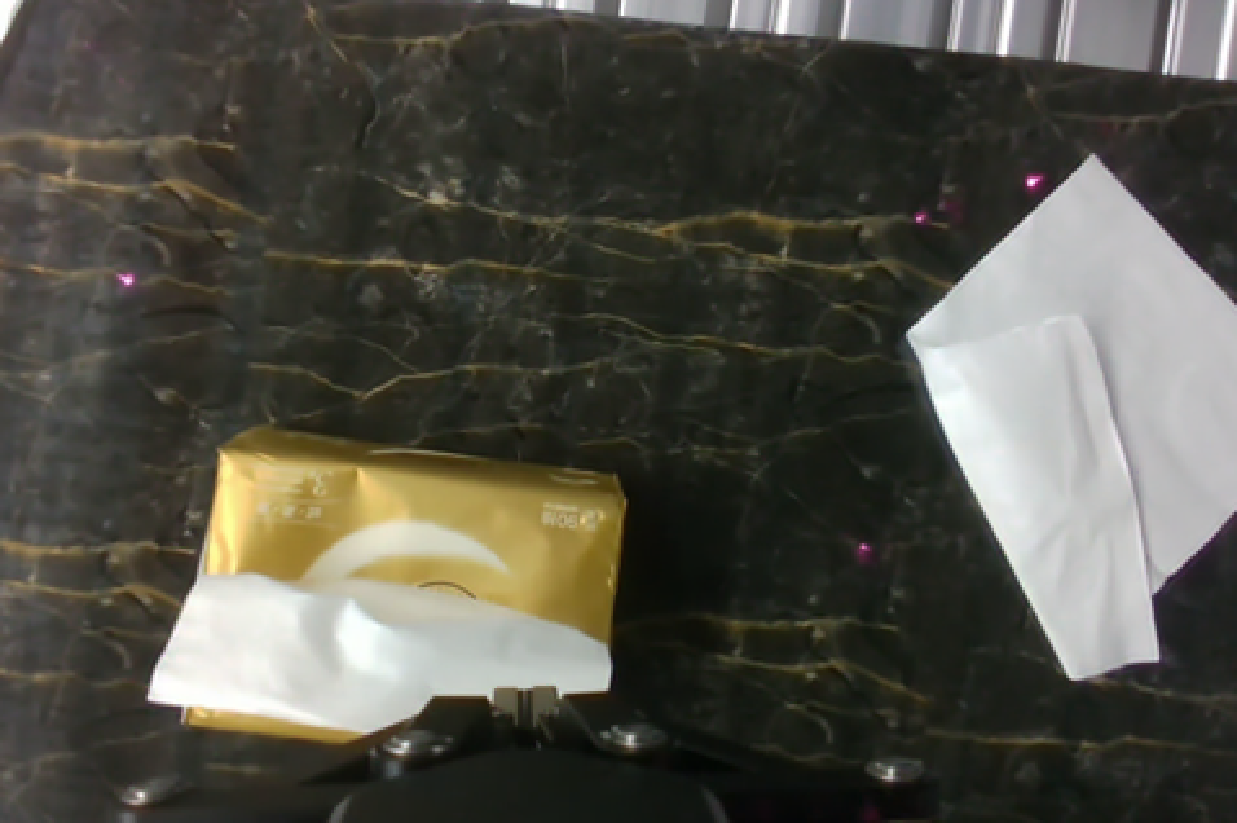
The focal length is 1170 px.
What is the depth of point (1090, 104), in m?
0.42
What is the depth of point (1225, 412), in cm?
42.5
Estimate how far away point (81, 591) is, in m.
0.43
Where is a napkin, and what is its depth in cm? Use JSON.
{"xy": [1088, 273], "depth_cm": 42.3}
